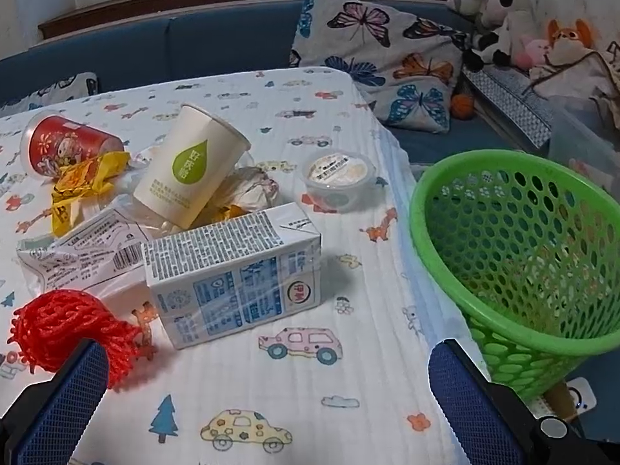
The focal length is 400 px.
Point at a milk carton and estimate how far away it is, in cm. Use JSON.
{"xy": [232, 275], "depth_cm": 23.2}
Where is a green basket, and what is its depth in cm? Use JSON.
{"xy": [532, 266], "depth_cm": 44.3}
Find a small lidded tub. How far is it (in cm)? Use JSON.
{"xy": [340, 175], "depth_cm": 35.1}
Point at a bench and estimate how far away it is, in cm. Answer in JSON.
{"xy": [330, 464], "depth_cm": 18.7}
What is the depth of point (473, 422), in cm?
7.9
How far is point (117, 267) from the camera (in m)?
0.269
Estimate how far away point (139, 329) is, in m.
0.239
